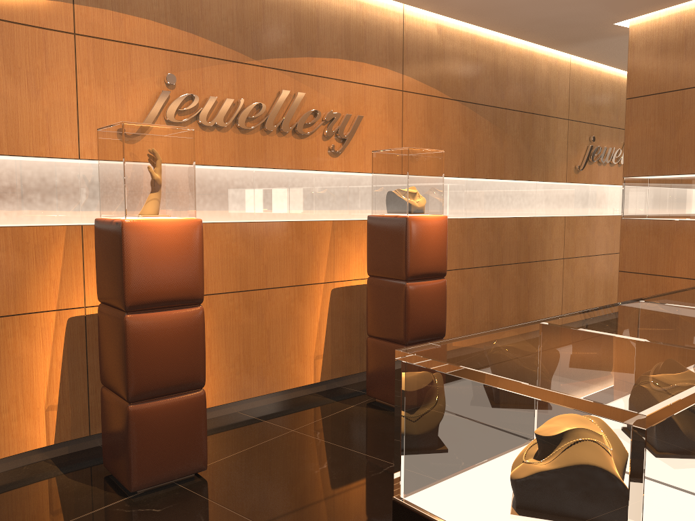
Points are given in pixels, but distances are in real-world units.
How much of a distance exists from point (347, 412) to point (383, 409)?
29 centimetres

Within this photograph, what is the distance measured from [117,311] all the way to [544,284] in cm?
525

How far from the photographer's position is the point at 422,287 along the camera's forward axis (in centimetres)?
456

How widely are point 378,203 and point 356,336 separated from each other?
1.25 m

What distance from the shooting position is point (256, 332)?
4.59 m

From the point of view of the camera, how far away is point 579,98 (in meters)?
7.30

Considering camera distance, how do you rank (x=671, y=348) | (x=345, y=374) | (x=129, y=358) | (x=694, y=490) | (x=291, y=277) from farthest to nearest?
(x=345, y=374), (x=291, y=277), (x=129, y=358), (x=671, y=348), (x=694, y=490)

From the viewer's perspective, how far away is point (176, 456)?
3353 mm

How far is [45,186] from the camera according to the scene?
3.57 metres

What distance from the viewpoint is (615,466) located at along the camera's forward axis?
1052mm

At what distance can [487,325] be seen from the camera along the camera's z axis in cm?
644

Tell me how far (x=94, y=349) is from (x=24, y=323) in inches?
17.6

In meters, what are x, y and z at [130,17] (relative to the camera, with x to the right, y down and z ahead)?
(-1.38, -1.54, 3.82)

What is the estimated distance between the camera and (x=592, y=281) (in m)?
7.81

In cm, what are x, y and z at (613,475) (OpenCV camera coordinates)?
(47, 38, 106)

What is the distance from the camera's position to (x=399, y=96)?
5.37m

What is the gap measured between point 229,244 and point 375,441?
68.1 inches

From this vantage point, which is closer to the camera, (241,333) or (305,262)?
(241,333)

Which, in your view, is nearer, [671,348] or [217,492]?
[671,348]

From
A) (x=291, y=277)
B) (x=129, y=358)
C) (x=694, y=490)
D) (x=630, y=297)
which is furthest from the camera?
(x=630, y=297)

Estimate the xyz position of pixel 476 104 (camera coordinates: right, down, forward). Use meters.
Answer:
(1.31, -1.58, 6.08)

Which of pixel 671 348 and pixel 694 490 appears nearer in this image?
pixel 694 490

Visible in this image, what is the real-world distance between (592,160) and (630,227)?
196 cm
